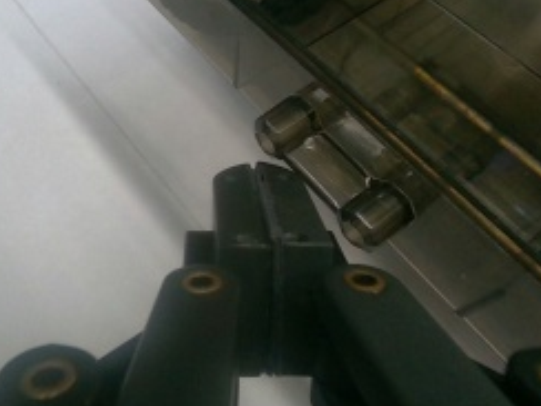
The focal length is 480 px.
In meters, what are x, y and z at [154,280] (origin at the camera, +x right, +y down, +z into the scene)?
(-0.042, 0.028, 0.171)

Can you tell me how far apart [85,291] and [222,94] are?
0.100 metres

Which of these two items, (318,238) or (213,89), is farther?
(213,89)

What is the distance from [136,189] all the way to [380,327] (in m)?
0.139

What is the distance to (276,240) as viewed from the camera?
0.085 metres

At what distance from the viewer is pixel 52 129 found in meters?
0.193

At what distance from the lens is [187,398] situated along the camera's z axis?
52 millimetres

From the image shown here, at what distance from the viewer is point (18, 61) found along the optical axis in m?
0.207

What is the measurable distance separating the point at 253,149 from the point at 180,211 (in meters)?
0.040

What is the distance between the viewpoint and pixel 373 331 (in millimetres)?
65

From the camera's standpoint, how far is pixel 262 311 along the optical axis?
8.5 cm

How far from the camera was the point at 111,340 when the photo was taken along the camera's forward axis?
0.527ft

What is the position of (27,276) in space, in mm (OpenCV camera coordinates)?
(-89, 27, 167)

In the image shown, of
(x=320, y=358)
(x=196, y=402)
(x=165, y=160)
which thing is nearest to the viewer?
(x=196, y=402)

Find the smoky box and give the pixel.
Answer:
(451,54)

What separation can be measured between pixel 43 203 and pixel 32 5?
0.111 meters

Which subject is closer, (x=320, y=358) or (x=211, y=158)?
(x=320, y=358)

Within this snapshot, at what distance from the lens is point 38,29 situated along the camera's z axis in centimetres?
21.5
